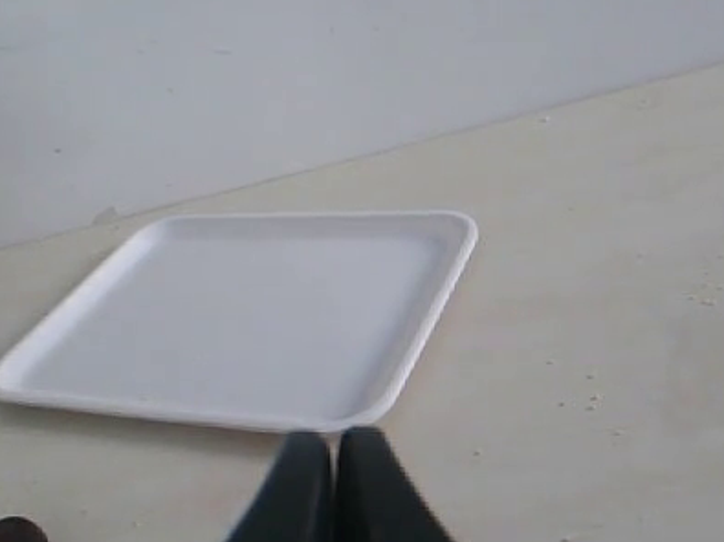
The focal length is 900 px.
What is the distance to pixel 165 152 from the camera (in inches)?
26.72

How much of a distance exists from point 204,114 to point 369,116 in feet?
0.402

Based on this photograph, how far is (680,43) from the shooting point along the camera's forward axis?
25.95 inches

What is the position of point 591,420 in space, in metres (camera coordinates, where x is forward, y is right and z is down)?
(0.399, 0.100, 0.065)

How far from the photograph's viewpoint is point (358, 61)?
0.649 meters

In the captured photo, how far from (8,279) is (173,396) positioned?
0.245m

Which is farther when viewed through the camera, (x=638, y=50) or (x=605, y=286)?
(x=638, y=50)

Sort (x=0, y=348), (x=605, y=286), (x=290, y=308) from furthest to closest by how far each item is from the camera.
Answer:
(x=0, y=348), (x=290, y=308), (x=605, y=286)

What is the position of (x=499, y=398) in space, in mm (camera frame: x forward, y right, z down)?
(425, 64, 59)

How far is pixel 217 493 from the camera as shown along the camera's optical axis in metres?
0.416

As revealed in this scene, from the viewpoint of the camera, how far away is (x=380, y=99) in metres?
0.665

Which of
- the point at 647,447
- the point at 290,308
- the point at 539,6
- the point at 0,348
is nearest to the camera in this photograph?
the point at 647,447

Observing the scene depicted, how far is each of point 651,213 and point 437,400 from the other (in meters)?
0.188

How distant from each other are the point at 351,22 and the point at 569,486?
382 mm

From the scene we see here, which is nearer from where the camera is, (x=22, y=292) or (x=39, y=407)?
(x=39, y=407)

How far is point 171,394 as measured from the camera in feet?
1.595

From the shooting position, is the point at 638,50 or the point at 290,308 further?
the point at 638,50

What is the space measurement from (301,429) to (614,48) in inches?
15.30

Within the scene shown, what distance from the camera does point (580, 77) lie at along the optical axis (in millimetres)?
667

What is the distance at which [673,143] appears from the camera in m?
0.592

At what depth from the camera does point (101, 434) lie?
1.553 feet

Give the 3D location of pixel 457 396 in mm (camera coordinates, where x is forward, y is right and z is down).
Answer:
(433, 45, 60)

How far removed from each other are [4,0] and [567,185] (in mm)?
399
